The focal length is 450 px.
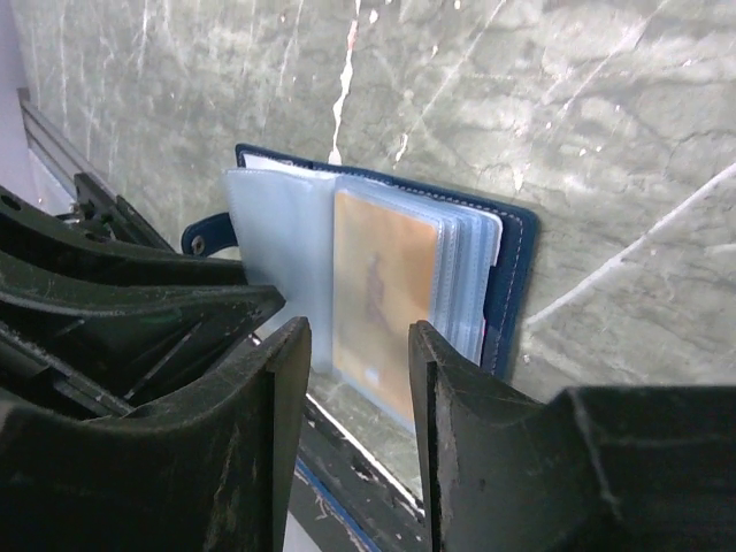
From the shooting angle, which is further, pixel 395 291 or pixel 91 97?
pixel 91 97

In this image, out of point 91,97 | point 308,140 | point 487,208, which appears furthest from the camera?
point 91,97

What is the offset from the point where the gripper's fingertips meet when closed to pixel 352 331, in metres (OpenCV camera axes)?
(-0.007, 0.009, 0.047)

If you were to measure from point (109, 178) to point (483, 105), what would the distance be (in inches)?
15.05

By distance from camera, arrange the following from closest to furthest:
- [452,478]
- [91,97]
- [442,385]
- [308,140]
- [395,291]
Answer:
1. [452,478]
2. [442,385]
3. [395,291]
4. [308,140]
5. [91,97]

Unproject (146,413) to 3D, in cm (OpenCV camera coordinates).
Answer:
(-3.8, 2.3, 7.5)

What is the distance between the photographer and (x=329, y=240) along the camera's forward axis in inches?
7.45

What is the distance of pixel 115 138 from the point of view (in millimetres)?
368

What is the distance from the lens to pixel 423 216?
14.8cm

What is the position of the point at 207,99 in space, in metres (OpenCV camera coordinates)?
(-0.096, -0.098, 0.255)

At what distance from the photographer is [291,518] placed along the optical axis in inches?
12.72

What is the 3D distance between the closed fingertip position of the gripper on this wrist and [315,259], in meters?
0.057

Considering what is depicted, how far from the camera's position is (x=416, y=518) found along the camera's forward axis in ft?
0.741

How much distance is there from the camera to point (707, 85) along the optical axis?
104 millimetres

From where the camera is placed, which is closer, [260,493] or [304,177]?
[260,493]

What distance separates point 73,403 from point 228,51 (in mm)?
178

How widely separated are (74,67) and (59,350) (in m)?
0.342

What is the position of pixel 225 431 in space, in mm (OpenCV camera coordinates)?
(-22, 24, 67)

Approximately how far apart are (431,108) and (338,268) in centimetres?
7.4

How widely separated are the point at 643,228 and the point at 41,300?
0.616 ft

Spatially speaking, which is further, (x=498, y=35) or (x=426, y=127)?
(x=426, y=127)

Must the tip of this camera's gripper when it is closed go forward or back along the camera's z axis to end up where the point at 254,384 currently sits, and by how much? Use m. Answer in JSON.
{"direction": "back", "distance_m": 0.059}

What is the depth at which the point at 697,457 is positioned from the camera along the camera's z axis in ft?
0.100

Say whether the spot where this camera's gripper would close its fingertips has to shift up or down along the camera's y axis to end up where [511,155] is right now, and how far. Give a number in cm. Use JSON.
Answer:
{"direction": "up", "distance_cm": 5.3}

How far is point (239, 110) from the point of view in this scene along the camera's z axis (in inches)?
9.31

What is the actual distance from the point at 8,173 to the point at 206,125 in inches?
19.14

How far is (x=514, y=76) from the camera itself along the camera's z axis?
13.4 cm
